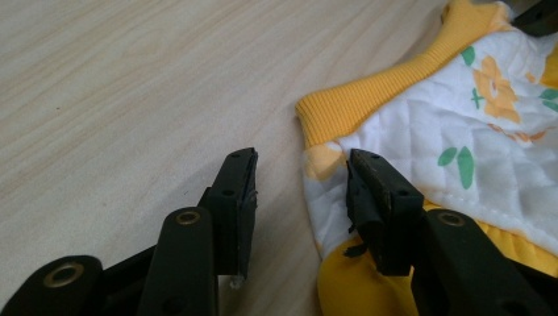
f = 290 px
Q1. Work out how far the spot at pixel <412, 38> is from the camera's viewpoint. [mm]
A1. 151

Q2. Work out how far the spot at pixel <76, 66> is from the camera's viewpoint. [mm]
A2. 121

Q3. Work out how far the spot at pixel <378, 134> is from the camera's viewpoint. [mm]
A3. 106

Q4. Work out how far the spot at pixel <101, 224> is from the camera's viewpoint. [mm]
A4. 102

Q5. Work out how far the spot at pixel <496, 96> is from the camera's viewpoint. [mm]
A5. 120

